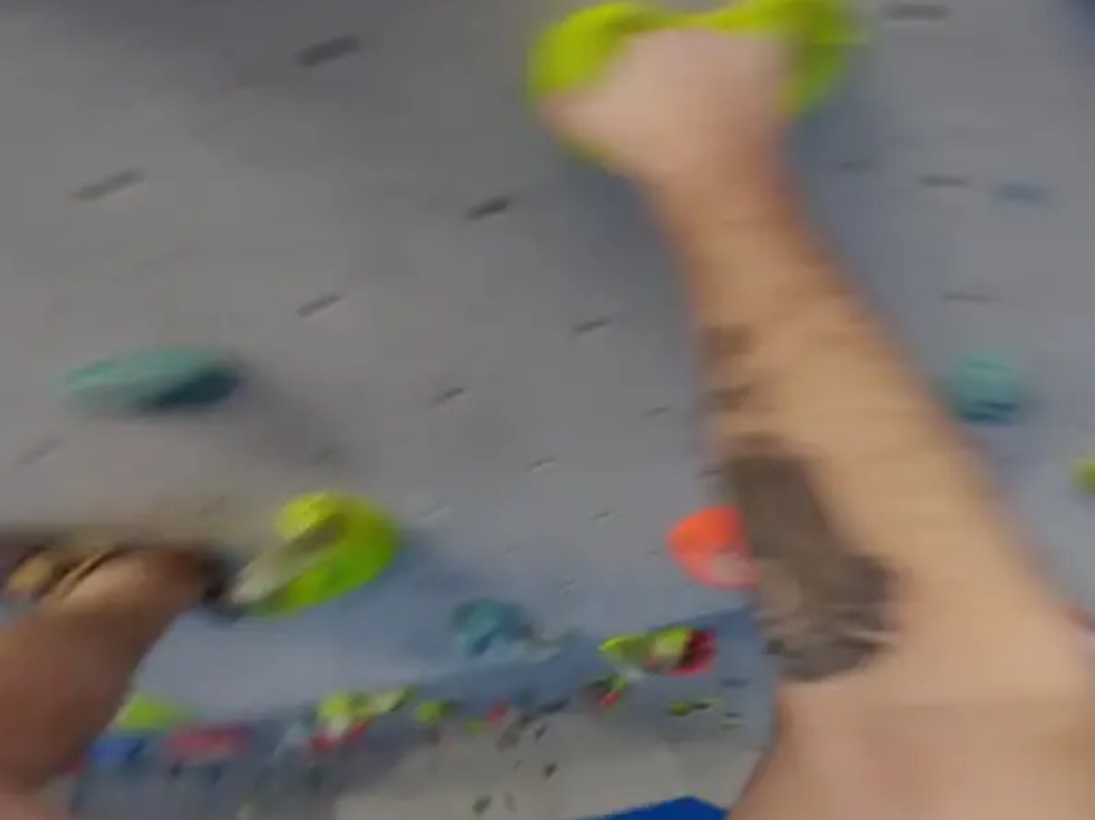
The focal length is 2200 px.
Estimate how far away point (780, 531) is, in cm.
197.6
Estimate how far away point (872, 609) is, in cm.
192.7
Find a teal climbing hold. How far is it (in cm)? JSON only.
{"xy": [153, 382], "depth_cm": 217.6}
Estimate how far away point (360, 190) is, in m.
1.940
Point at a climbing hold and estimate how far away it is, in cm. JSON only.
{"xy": [753, 13], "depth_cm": 182.7}
